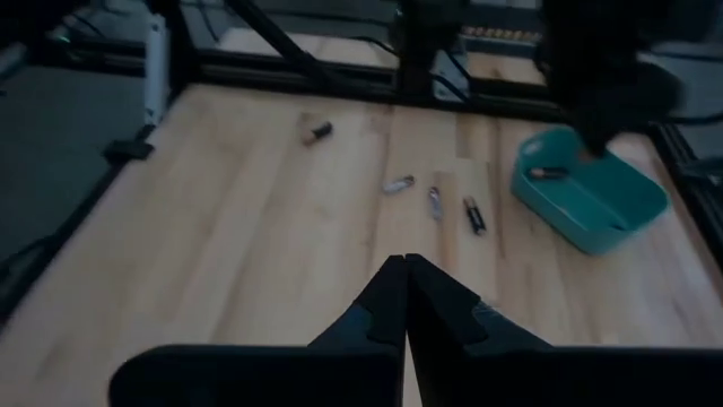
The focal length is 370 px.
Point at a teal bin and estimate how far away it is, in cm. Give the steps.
Pixel: (599, 204)
Opposite edges: (528, 141), (635, 231)
Size in pixels = sqrt((635 - 528)^2 + (231 - 141)^2) = 140 px
Physical size ≈ 16.0 cm
Depth = focal length * physical size / size in pixels = 370 * 16.0 / 140 = 42.3 cm
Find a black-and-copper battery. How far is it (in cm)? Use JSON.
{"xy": [470, 205], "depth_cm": 44.0}
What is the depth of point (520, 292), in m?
0.383
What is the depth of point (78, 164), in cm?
47.1
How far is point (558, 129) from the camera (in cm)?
45.9
